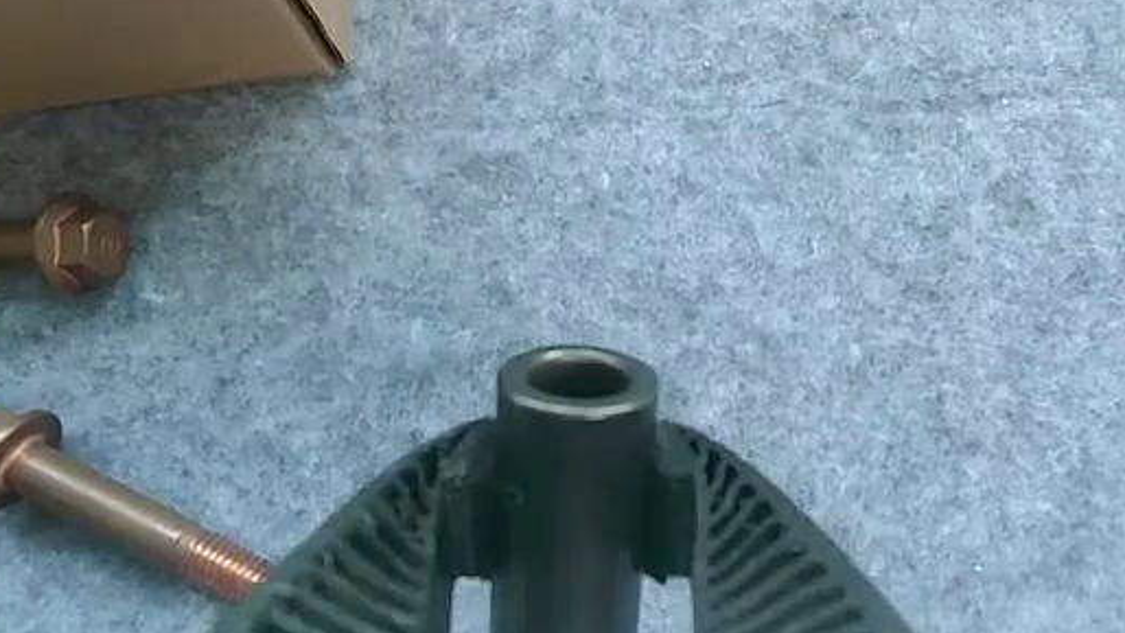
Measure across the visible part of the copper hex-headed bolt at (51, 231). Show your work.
Real size ~ 1.6 cm
Endpoints: (51, 202), (51, 281)
Apparent size = 281 - 202 = 79 px
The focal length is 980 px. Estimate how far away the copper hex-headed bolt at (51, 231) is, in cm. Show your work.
Depth = focal length * real size / apparent size = 980 * 1.6 / 79 = 19.8 cm
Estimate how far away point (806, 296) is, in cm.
20.3
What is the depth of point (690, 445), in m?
0.122
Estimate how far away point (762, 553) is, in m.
0.102
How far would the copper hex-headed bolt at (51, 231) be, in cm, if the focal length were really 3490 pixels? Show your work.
Depth = focal length * real size / apparent size = 3490 * 1.6 / 79 = 70.7 cm
